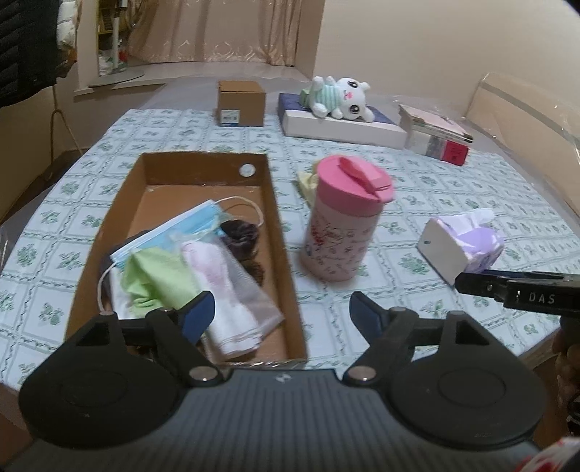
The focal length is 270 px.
In terms of distance to the camera, which is greater: the pale pink-white cloth at (231, 293) or the surface at (424, 135)?
=> the surface at (424, 135)
Estimate, in the real 3D scene, the distance from the pale pink-white cloth at (231, 293) to the green cloth at (156, 276).
=> about 8.1 centimetres
Which object lies further away from the lens, the flat white box at (344, 127) or the green cloth at (156, 276)?
=> the flat white box
Distance from the blue face mask at (174, 232) to the small cardboard box at (241, 103)?
=> about 49.5 centimetres
